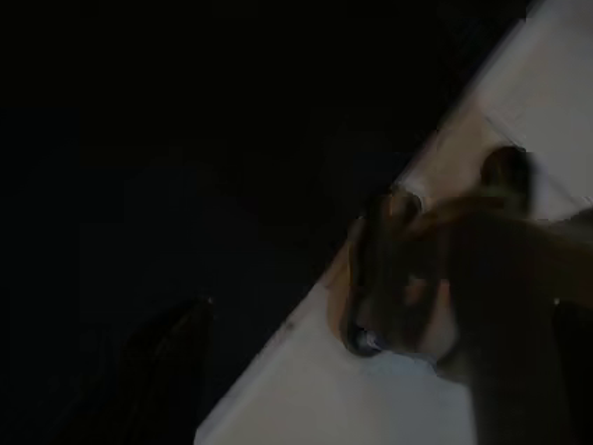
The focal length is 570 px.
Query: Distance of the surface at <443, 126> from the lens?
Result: 63.0 centimeters
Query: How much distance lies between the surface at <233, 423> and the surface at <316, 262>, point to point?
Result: 20.9 centimeters
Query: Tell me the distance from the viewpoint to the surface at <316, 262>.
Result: 63.1 centimeters
